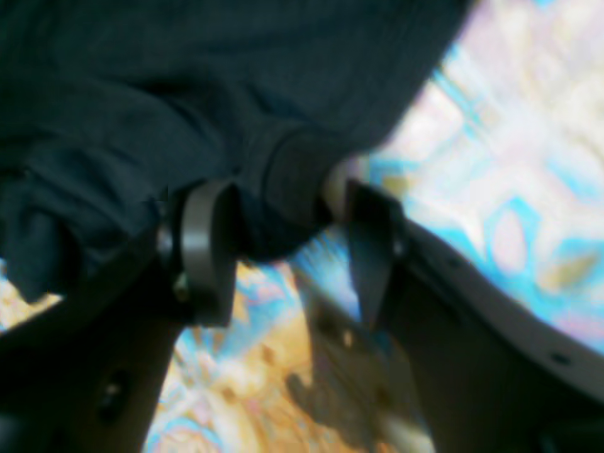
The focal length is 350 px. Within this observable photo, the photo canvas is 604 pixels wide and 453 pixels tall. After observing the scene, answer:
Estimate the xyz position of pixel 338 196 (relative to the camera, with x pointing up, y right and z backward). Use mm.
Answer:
(11, 13, -125)

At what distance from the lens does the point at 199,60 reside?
15.7 centimetres

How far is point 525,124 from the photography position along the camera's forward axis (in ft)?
0.345

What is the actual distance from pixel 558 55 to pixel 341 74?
0.065 m

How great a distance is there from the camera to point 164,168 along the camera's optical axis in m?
0.166

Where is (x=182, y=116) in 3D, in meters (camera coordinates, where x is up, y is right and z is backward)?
(0.052, -0.057, -0.161)

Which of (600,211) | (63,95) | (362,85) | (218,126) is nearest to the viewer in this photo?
(600,211)

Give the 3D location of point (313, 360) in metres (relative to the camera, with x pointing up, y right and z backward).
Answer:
(-0.056, 0.004, -0.144)

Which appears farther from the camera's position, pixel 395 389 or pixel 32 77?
pixel 32 77

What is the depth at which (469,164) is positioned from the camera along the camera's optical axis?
0.369 feet

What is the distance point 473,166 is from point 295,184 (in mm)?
58

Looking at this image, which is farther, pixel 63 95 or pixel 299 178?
pixel 63 95

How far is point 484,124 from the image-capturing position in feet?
0.361

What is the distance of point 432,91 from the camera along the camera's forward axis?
0.384 feet

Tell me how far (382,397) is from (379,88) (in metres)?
0.112

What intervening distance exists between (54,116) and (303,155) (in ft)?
0.586

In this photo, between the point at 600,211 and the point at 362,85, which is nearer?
the point at 600,211

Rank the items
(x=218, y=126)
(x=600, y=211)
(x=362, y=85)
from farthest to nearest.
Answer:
(x=218, y=126) → (x=362, y=85) → (x=600, y=211)

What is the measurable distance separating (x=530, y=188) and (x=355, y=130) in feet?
0.186

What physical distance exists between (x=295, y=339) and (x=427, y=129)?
0.320 ft

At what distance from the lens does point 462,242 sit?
114 mm

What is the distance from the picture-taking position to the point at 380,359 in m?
0.131

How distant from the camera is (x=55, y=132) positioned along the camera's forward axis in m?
0.201
